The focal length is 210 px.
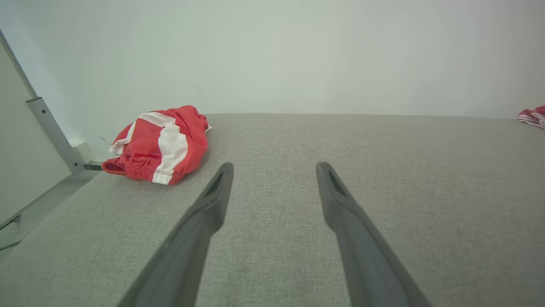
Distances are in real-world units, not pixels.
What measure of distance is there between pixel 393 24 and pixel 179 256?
68.5 centimetres

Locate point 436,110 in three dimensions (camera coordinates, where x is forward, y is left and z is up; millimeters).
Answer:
(608, -498, 160)

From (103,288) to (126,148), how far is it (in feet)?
0.60

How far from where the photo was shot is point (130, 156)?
0.28m

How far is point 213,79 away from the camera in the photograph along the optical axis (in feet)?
2.09

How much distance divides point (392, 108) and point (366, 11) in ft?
0.92

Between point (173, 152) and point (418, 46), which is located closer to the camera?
point (173, 152)

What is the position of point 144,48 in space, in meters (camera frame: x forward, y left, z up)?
(0.616, 0.393, 0.353)

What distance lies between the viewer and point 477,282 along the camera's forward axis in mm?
166

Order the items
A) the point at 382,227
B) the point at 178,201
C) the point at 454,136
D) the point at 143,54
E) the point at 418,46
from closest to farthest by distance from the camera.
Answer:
the point at 382,227
the point at 178,201
the point at 454,136
the point at 418,46
the point at 143,54

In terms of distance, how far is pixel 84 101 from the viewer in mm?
734

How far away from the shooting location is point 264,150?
333 mm

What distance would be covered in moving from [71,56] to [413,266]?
3.405 ft

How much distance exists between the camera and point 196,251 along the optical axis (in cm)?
6.7

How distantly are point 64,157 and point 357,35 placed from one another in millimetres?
1081

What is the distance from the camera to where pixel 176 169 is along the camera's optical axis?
26.7cm

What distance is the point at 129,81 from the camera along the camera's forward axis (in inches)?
26.54

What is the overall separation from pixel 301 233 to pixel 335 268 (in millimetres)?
45

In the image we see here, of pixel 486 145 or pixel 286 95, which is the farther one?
pixel 286 95

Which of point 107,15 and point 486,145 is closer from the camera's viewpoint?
point 486,145

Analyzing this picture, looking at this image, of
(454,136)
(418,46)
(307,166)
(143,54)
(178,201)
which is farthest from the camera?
(143,54)

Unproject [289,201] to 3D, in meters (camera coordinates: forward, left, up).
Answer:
(0.243, -0.020, -0.045)

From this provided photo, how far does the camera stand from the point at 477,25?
1.602 ft
